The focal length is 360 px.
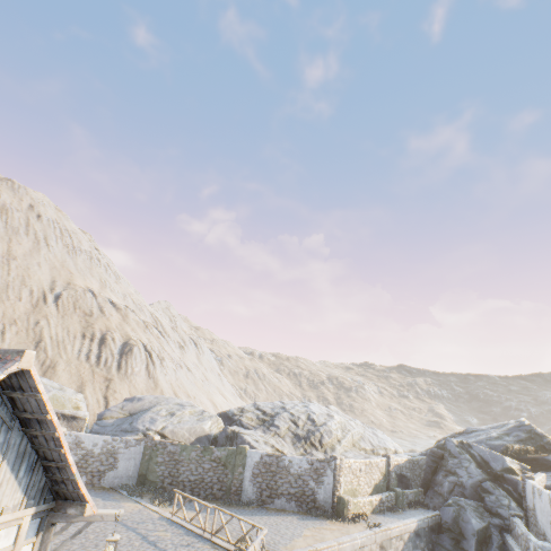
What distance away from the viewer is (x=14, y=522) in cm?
751

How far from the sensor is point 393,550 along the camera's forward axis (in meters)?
18.3

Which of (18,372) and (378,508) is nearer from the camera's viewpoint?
(18,372)

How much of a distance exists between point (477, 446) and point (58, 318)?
5619cm

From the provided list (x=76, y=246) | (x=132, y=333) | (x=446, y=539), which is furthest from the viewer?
(x=76, y=246)

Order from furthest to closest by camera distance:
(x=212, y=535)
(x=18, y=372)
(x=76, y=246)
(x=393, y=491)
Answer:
(x=76, y=246) → (x=393, y=491) → (x=212, y=535) → (x=18, y=372)

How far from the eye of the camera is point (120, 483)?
23589 mm

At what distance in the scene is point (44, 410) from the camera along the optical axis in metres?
7.16

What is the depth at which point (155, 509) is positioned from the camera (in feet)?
62.7

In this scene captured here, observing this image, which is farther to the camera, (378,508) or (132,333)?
(132,333)

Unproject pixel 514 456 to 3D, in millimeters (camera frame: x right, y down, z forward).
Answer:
(19197, 14599, 26695)

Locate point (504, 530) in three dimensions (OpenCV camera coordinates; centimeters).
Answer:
(1336, 1490, 1929)

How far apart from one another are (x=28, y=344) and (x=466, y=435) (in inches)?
2039

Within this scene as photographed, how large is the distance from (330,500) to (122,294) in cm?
7299

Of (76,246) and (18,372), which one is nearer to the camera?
(18,372)

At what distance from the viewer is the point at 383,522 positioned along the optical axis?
1975 cm

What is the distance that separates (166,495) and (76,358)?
34.4m

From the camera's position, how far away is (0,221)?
69079 mm

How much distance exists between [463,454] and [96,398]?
4005cm

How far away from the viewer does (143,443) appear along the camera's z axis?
962 inches

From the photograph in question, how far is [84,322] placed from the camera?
2301 inches

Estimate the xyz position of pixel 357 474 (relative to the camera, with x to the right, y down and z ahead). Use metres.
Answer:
(5.37, 12.96, 22.45)

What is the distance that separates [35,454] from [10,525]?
51.5 inches
